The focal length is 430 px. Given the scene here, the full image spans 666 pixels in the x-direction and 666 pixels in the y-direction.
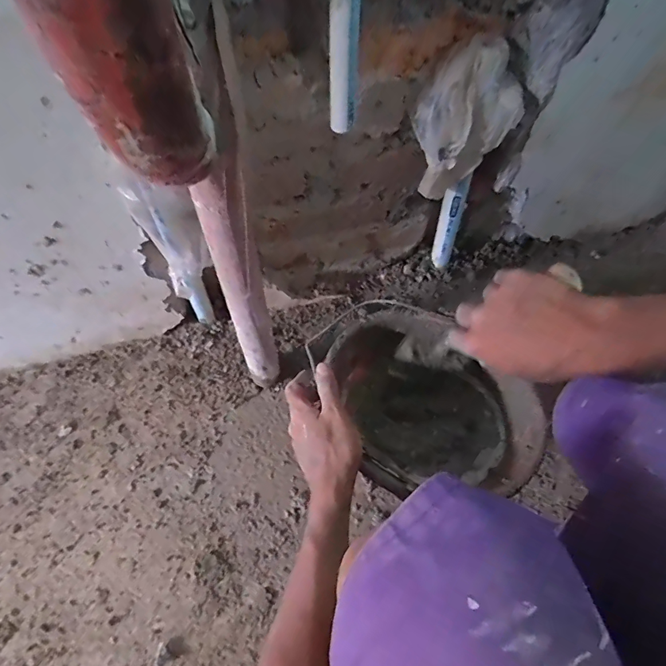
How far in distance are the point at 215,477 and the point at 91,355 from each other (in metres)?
0.28

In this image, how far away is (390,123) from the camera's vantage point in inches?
19.74

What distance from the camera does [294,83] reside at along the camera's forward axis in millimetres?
436

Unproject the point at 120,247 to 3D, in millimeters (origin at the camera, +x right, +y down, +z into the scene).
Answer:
(-250, -100, 505)

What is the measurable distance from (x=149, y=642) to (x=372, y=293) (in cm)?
56.8

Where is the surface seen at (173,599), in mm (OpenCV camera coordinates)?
(-194, 325, 525)

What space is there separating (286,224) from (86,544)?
491 mm

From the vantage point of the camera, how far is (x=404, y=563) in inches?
8.12

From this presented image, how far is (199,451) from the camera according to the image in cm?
60.5

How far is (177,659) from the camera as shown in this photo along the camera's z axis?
0.50 meters

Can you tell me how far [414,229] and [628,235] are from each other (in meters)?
0.41

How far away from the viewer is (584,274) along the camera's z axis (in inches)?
32.04

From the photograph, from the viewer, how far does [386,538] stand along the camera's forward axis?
224 millimetres

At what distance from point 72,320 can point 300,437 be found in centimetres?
36.9

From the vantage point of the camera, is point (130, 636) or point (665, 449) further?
point (130, 636)

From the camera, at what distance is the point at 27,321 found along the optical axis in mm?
564

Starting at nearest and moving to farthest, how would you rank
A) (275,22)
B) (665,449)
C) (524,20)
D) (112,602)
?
1. (665,449)
2. (275,22)
3. (524,20)
4. (112,602)

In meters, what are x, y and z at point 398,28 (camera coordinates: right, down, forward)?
(0.066, -0.309, 0.438)

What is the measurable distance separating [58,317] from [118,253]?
0.14m

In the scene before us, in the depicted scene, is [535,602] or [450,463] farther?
[450,463]

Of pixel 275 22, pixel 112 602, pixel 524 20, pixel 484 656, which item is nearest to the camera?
pixel 484 656

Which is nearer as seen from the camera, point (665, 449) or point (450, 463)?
point (665, 449)

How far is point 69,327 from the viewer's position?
601 millimetres
